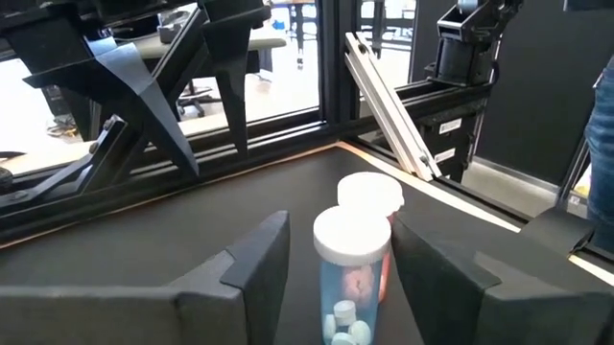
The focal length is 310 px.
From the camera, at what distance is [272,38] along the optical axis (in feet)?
2.075

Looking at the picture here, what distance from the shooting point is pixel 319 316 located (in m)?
0.147

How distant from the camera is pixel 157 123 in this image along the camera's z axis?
0.147 metres

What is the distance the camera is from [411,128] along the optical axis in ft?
0.895

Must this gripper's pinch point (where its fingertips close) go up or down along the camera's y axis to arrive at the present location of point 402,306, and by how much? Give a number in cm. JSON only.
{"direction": "down", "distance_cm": 4.4}

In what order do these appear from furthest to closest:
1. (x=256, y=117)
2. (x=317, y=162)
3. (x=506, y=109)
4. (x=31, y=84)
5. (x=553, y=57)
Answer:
(x=506, y=109) → (x=553, y=57) → (x=256, y=117) → (x=317, y=162) → (x=31, y=84)

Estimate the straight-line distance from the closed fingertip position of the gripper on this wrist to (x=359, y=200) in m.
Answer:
0.021

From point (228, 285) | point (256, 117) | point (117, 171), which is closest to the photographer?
point (228, 285)

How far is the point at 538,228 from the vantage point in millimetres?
186

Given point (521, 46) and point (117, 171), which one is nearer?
point (117, 171)

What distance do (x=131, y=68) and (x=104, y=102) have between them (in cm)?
2.2

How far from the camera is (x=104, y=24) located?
13.0 centimetres

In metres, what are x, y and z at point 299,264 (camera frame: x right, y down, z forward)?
(-0.006, 0.051, 0.177)

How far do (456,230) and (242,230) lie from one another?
0.450ft

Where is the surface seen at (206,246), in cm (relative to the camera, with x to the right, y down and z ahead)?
(-6.4, 4.4, 19.3)

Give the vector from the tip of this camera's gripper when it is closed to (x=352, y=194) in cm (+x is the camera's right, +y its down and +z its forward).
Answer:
(0.8, -1.1, 1.9)

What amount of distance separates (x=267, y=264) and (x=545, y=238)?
0.182 metres

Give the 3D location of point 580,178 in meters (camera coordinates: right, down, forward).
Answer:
(1.463, 0.017, 1.655)

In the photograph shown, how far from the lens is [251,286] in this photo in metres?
0.065

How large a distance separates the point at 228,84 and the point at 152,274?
115 mm

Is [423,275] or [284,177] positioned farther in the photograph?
[284,177]

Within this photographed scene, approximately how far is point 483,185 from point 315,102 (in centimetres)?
175.7

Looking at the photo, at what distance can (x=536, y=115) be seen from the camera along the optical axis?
169.4cm

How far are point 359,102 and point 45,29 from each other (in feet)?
0.855

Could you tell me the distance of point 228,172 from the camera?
27.4 centimetres

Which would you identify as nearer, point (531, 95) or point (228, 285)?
point (228, 285)

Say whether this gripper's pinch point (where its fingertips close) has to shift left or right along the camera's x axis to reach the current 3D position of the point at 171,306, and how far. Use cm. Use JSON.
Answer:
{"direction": "left", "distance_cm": 2.6}
